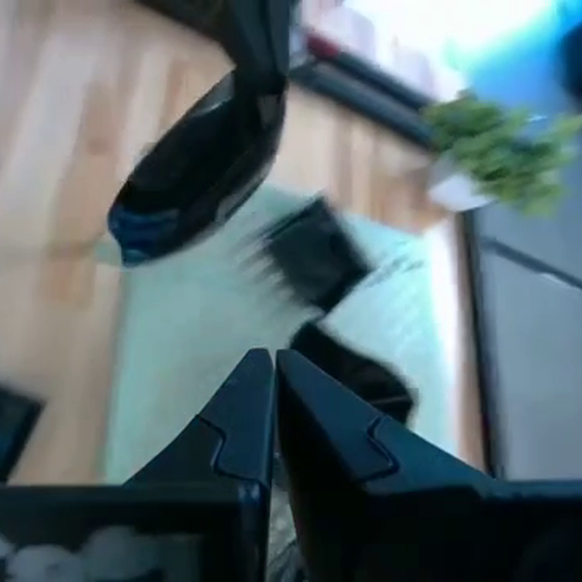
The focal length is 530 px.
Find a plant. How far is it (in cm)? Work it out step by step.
Pixel: (513, 154)
Edges: (433, 139), (561, 165)
Apparent size = √((561 - 433)² + (165 - 139)²) = 131 px
Physical size ≈ 14.1 cm
Depth = focal length × physical size / apparent size = 530 × 14.1 / 131 = 57.0 cm
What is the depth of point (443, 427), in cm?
34.9
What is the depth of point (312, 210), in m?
0.335
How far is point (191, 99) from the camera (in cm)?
53.0
